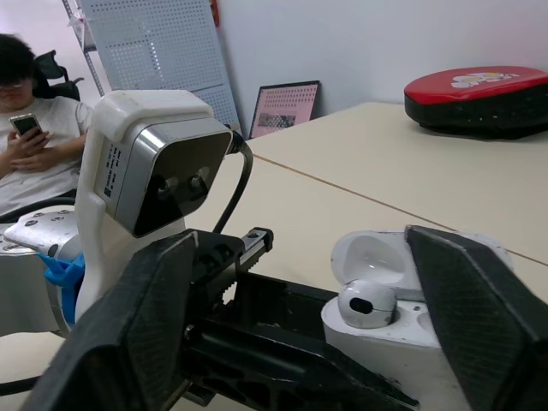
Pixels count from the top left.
Teleop here, how wide is the earbud at pixel (366, 303) so I can set the jaws in cm?
Approximately 1.6 centimeters
Next: the earbud at pixel (366, 303) or the seated person at pixel (56, 177), which is closer to the camera?
The earbud
